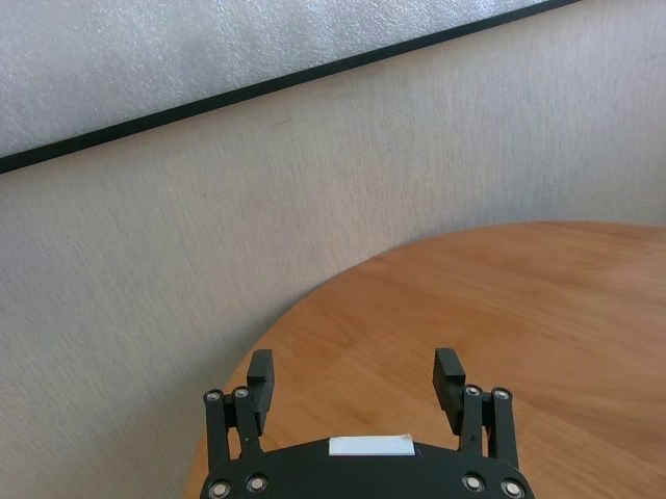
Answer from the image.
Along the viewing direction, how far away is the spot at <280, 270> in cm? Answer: 49.6 centimeters.
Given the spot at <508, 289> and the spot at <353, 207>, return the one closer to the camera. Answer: The nearer one is the spot at <508, 289>.
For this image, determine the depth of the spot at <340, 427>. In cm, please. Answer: 33.3 centimeters or so.
